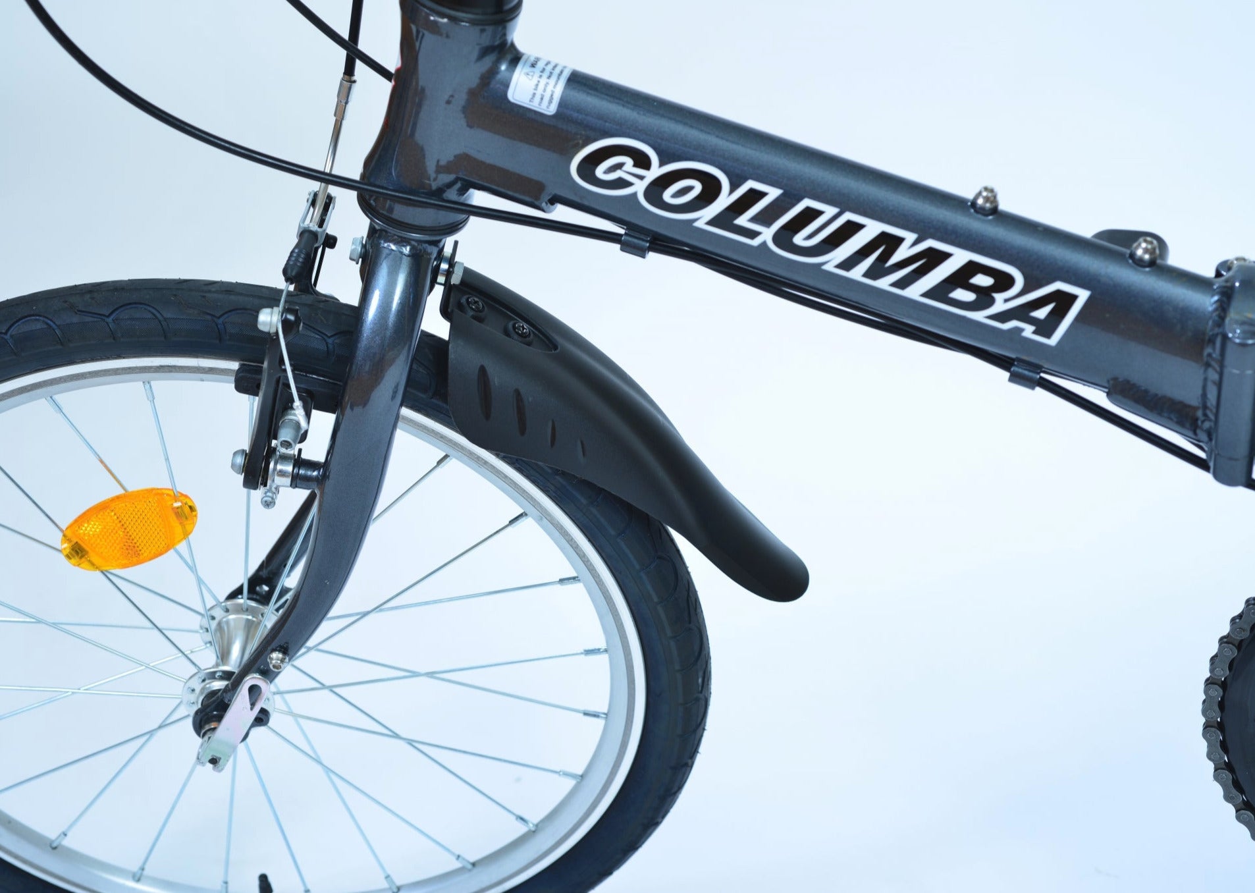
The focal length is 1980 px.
**What's the distance to the front fork from the camera position?**
3.4 ft

**What's the distance to the spot at (731, 667) from the camera position?**
4.9 ft

**What's the distance to the spot at (885, 519) from the camera position?**
5.2 ft

**What's the distance to the black front fender from the camera position?**
3.3 ft

